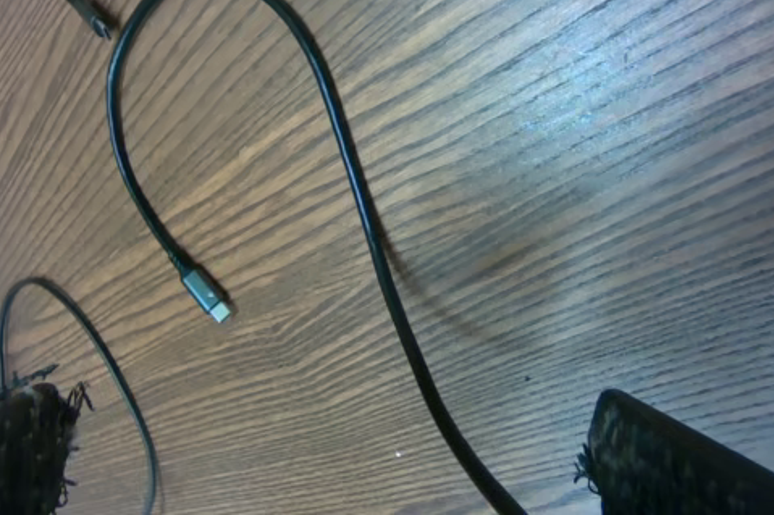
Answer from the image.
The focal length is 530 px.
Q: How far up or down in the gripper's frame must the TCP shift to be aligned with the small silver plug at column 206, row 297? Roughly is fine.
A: down: 6 cm
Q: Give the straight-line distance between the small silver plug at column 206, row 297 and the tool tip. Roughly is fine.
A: 16 cm
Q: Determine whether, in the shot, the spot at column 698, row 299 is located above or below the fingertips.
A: above
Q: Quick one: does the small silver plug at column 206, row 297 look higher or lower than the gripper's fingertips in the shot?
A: higher
